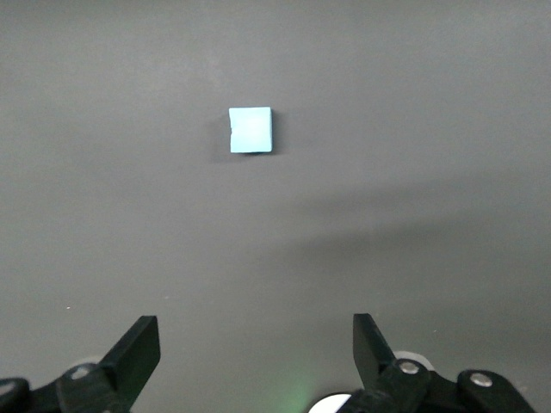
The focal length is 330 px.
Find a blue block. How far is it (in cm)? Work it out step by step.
Position in the image: (250, 122)
Edge pixels: (250, 107), (250, 152)
Apparent span = 152 - 107 = 45 px
Physical span ≈ 6.3 cm
Depth = focal length · physical span / apparent span = 330 · 6.3 / 45 = 46.2 cm
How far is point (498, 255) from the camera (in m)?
0.58
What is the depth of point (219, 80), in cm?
51.1
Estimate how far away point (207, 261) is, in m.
0.58
